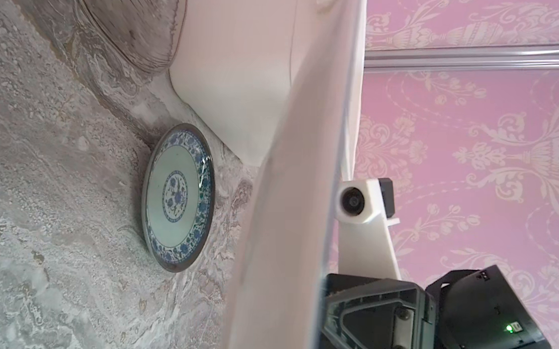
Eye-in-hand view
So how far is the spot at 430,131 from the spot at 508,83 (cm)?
17.5
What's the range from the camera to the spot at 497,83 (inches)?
32.4
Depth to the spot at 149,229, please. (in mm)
317
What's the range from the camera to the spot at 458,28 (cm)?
77.0
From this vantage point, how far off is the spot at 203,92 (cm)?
35.5
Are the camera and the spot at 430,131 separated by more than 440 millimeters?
Yes
